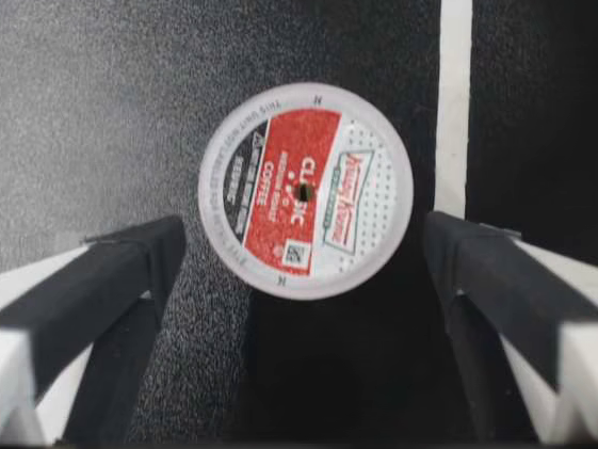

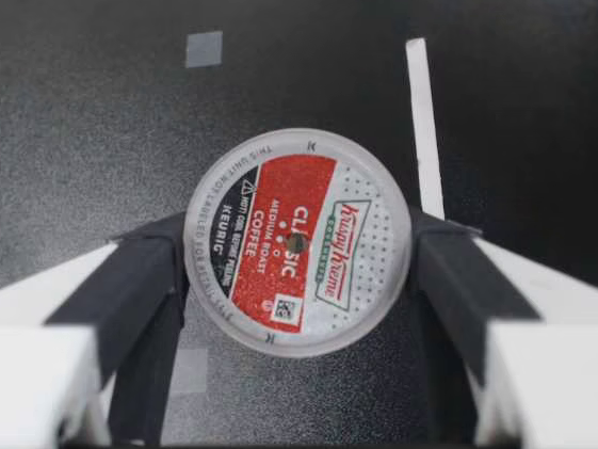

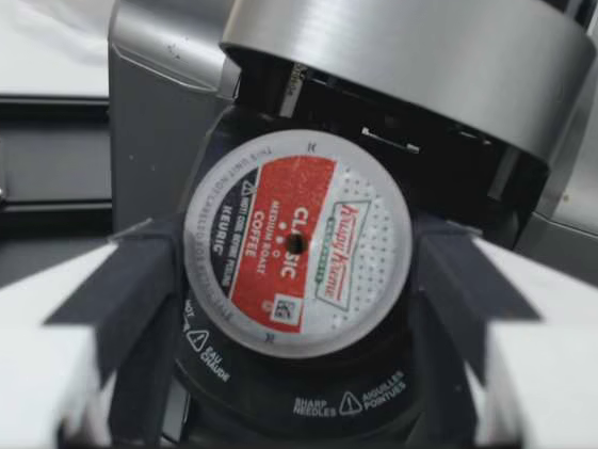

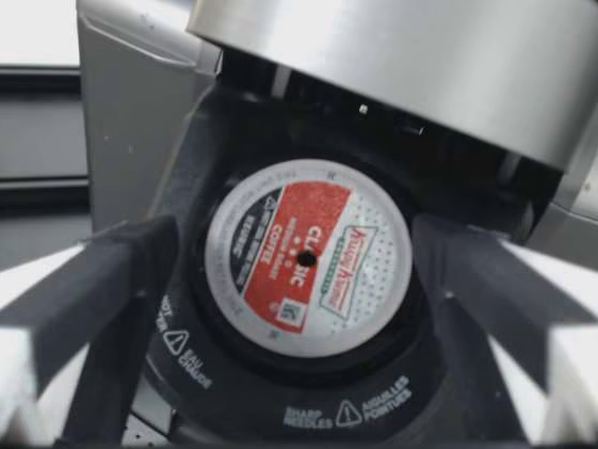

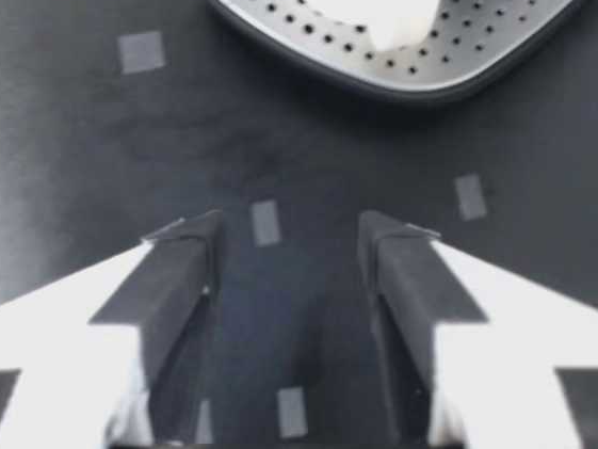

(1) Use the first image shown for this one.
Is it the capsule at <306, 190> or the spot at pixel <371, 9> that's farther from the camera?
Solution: the spot at pixel <371, 9>
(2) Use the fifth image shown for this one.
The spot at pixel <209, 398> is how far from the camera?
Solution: 28.1 centimetres
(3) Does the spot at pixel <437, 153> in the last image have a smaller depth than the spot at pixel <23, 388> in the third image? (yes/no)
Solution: no
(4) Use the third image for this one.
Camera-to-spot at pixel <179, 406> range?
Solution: 39.0 centimetres
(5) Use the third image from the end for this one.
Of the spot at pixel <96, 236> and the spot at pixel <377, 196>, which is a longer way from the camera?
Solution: the spot at pixel <96, 236>
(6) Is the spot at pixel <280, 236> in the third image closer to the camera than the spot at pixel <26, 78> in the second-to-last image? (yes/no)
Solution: yes
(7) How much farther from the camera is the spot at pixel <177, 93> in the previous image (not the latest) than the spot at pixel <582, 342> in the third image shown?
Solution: 16.8 centimetres
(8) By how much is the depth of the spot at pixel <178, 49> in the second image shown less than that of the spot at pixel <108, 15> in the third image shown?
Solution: 47.0 centimetres
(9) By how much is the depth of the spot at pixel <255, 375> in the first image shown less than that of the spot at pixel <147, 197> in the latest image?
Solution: 10.9 centimetres
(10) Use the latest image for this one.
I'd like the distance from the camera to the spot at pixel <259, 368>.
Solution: 28.3 centimetres
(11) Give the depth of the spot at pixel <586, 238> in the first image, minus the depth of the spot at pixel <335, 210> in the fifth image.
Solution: -10.4 centimetres
